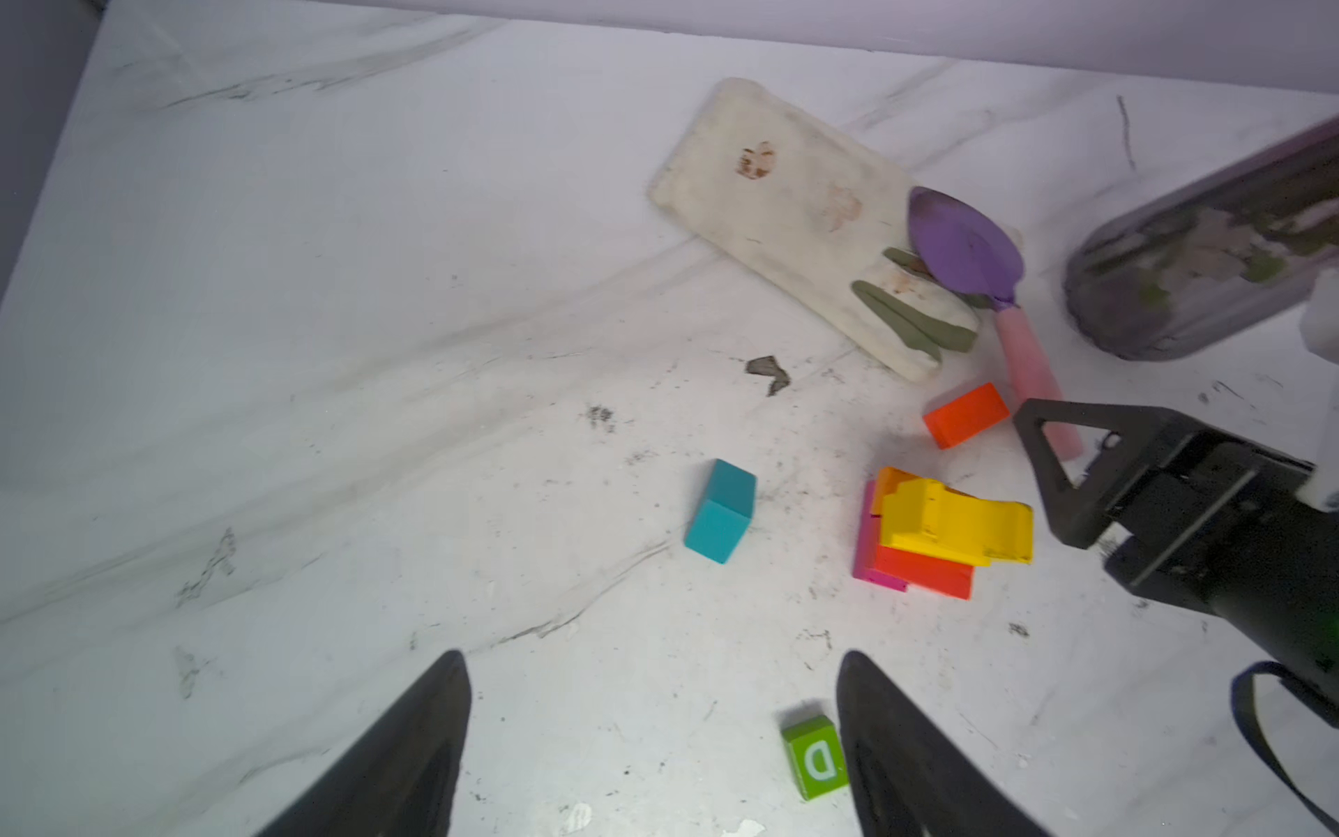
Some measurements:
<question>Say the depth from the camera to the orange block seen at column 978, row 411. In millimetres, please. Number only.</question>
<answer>324</answer>
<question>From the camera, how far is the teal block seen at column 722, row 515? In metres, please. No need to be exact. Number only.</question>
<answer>0.29</answer>
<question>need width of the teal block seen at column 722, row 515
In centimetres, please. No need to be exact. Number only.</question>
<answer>3</answer>
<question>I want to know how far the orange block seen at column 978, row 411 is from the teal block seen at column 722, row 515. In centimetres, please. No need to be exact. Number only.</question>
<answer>19</answer>
